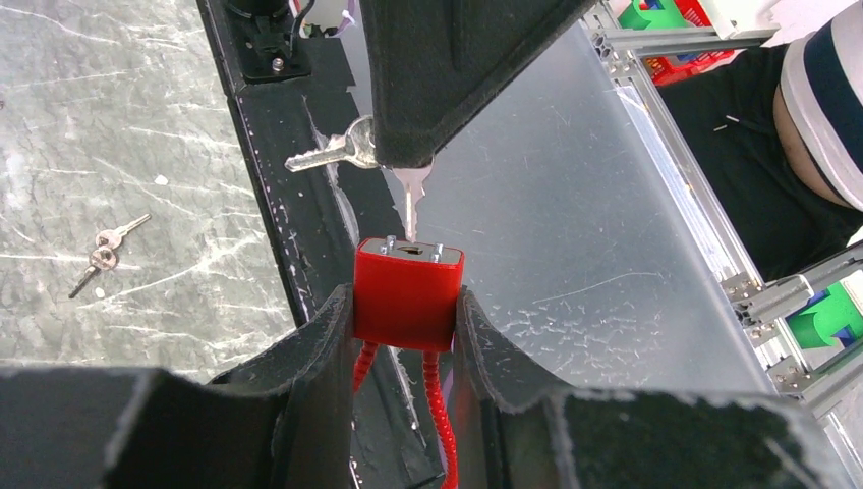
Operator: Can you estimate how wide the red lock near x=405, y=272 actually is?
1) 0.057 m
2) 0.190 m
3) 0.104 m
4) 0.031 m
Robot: 4
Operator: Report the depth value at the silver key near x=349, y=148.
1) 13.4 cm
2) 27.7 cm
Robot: 1
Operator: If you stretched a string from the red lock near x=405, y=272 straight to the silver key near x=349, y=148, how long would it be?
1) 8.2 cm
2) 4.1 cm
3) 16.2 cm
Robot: 2
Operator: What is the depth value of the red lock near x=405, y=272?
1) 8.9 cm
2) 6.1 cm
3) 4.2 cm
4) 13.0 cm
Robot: 4
